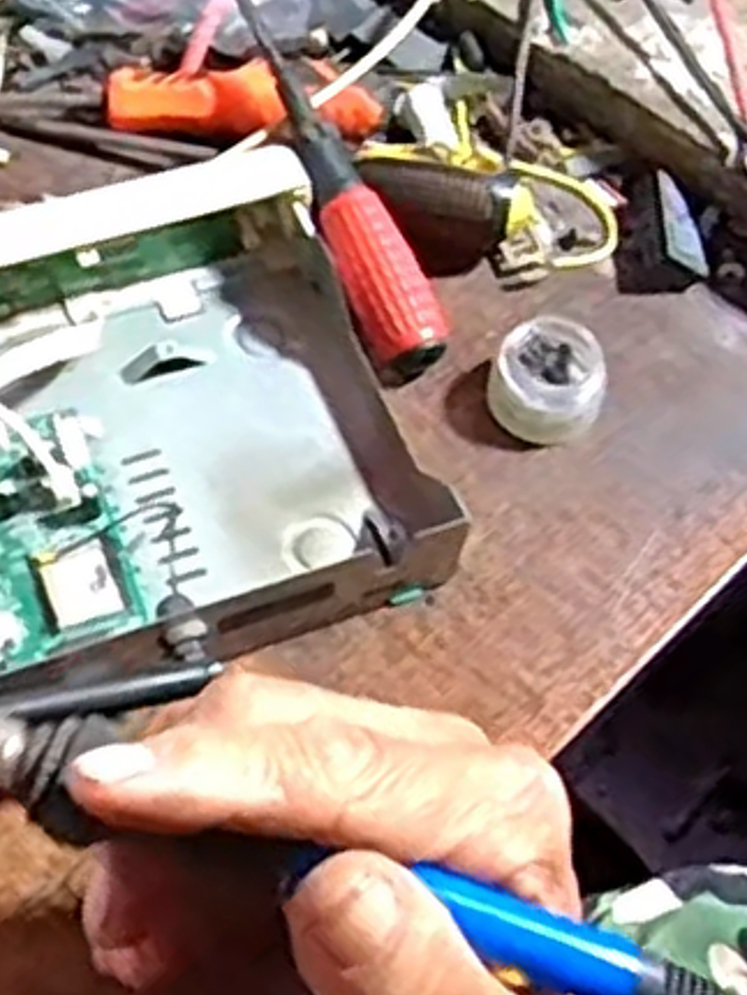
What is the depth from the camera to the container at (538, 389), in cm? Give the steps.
Opposite edges: (546, 315), (546, 448)
True size across the view ≈ 4.1 cm
Size in the image = 448 − 315 = 133 px
Focal length ≈ 1410 px
Depth = focal length × true size / size in the image = 1410 × 4.1 / 133 = 43.5 cm
